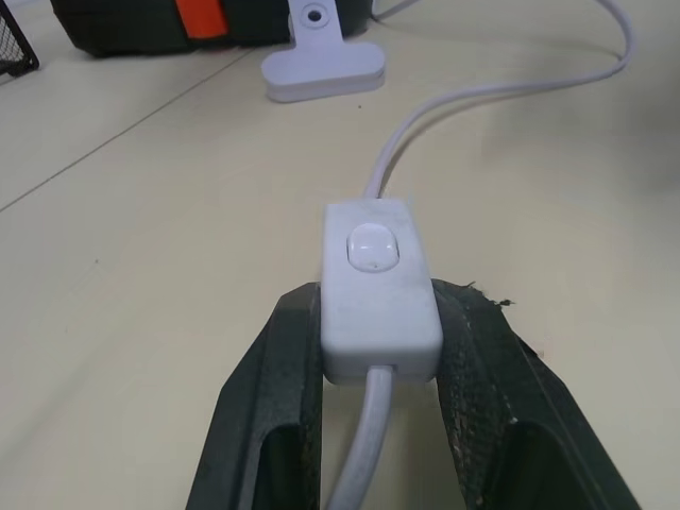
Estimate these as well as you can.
1. Checking: how far is the surface at column 56, row 196 from my camera right now in m?
0.200m, roughly.
2. Need the closer of the surface at column 335, row 216 and the surface at column 354, row 455 to the camera.
The surface at column 354, row 455, it seems.
3. camera distance: the surface at column 457, row 438 less than the surface at column 80, row 411?
Yes.
4. So how far away from us is the surface at column 374, row 311 in this picture in m?
Close to 0.083m.
5. What is the Euclidean distance between the surface at column 335, row 216 and the surface at column 457, row 438 in m?
I get 0.059m.
6. What depth does the camera see the surface at column 496, row 371 at in m?
0.065m from the camera.
7. Measure the straight-line distance from the surface at column 56, row 196 to the surface at column 80, row 411. Report lengths in m.
About 0.127m.
